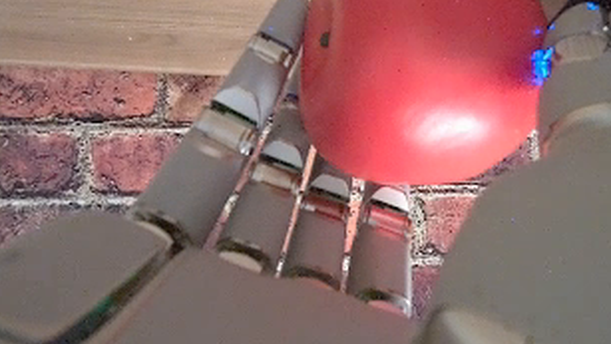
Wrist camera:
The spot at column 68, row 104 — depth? 48.5cm
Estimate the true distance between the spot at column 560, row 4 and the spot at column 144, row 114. 40.0cm
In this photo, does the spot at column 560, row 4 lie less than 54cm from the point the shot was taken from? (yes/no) yes
